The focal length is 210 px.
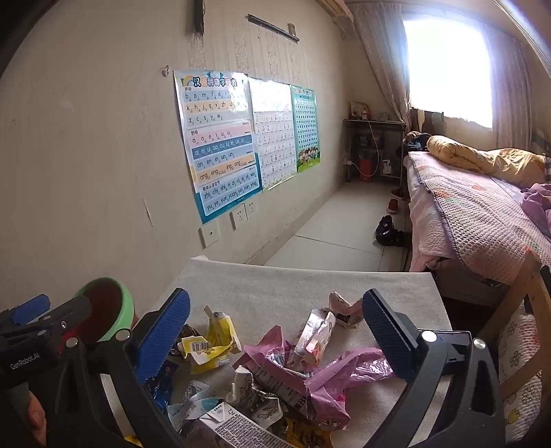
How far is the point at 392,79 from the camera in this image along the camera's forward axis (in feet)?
5.436

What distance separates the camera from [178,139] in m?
0.600

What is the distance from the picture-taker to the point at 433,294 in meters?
0.292

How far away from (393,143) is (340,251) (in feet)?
5.767

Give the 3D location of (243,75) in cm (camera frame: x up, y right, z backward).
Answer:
(70.0, -14.7, -74.1)

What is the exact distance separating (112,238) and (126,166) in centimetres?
21.2

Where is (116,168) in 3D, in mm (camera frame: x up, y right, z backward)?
(180, -445, -446)

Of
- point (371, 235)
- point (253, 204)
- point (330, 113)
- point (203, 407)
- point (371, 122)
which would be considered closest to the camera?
point (203, 407)

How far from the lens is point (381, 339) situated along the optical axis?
2.98 inches

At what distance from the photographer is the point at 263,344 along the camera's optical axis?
0.758 ft

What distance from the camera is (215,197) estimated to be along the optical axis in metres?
0.798

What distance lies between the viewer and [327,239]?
1315 millimetres

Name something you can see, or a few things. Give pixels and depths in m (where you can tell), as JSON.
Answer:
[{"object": "pink carton", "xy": [315, 334], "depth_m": 0.228}, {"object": "bowl", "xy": [117, 310]}, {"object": "yellow carton", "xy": [214, 345]}, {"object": "shelf", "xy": [372, 148], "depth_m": 2.139}, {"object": "pink plastic bag", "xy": [344, 372], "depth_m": 0.165}]

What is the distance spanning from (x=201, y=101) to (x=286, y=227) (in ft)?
2.917

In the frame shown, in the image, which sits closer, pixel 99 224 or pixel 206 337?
pixel 206 337

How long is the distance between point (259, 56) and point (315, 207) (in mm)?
1178

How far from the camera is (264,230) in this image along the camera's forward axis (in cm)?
112.7

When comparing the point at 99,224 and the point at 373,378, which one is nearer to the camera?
the point at 373,378
